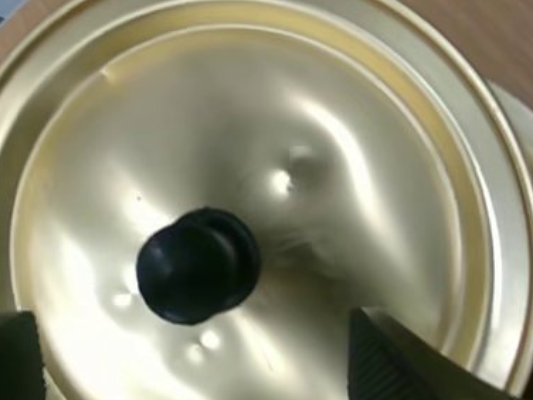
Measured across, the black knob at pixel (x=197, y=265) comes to 3.2cm.
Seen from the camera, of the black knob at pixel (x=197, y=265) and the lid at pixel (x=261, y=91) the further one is the lid.
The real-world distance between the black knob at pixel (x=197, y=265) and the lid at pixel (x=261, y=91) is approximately 5.7cm.
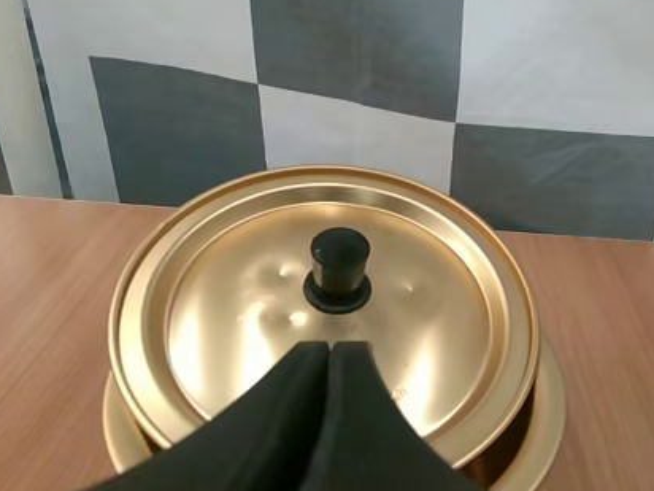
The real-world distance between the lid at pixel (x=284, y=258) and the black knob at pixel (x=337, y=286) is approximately 4.1cm.
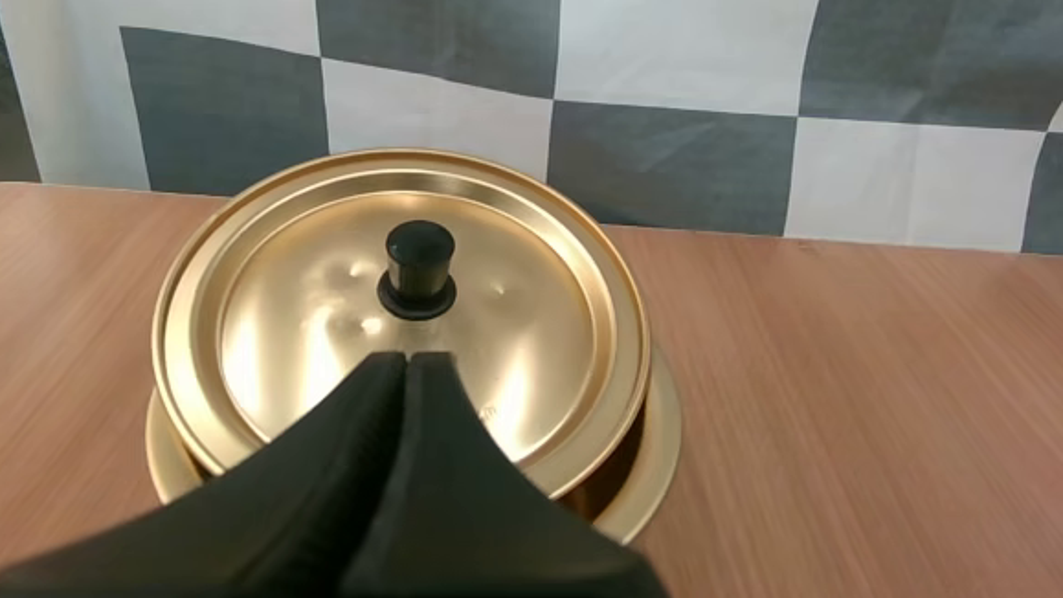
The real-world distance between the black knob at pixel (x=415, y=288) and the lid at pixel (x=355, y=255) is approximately 4.2cm.
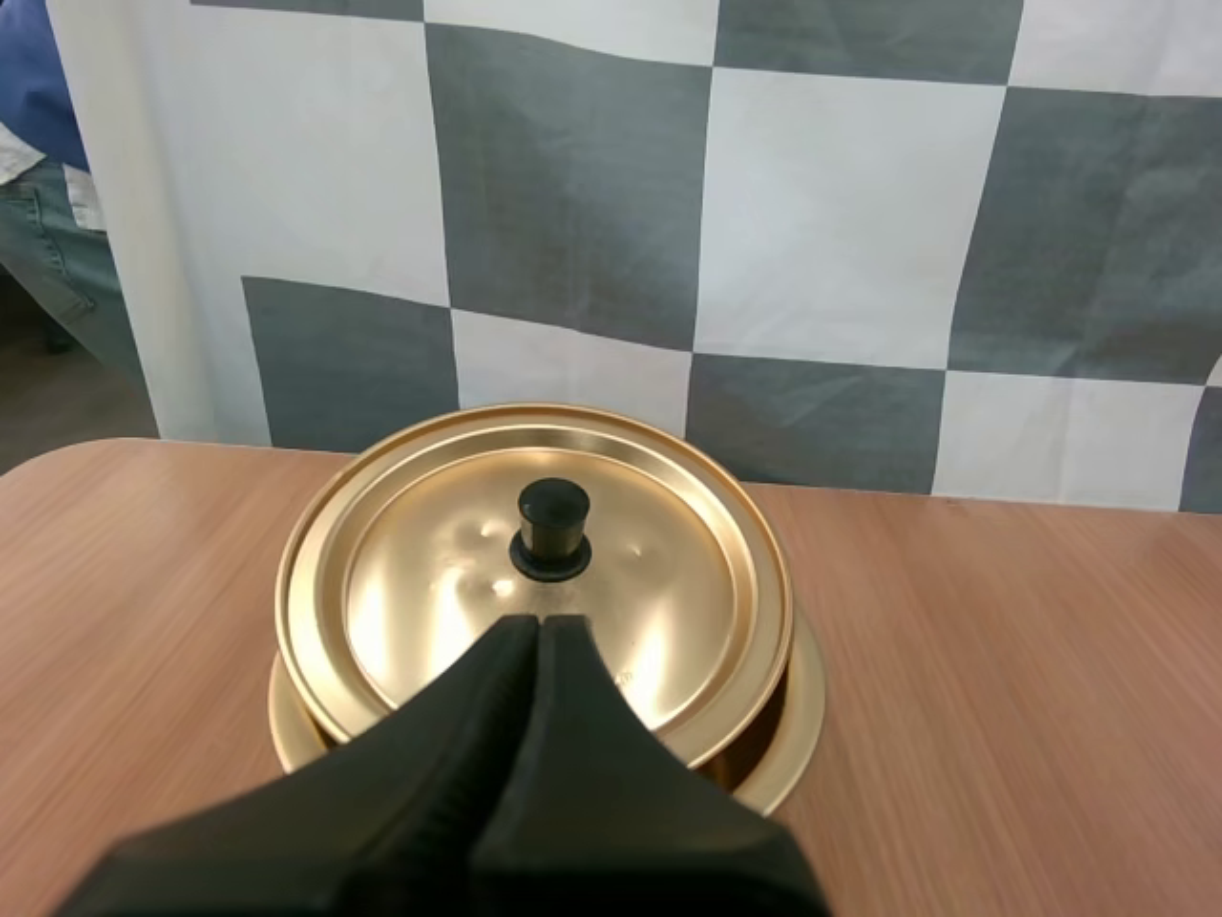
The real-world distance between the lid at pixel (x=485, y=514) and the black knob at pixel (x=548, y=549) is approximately 4.2cm.
